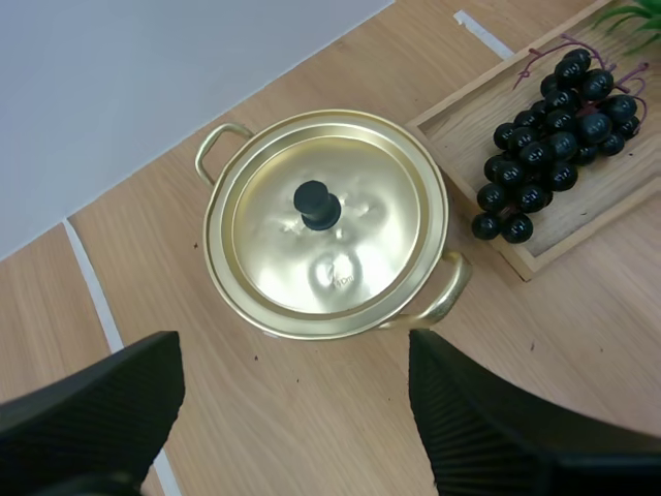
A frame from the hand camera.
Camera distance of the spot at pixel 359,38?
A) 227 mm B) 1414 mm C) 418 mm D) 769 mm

C

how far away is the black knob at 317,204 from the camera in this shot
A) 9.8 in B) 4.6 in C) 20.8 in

A

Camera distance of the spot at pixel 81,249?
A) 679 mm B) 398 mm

B

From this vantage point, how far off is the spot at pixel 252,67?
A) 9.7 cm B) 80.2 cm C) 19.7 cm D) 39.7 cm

D

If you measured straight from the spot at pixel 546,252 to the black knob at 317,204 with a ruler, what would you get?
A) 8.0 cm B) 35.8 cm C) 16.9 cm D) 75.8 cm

C

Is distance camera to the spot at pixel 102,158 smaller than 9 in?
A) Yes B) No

B

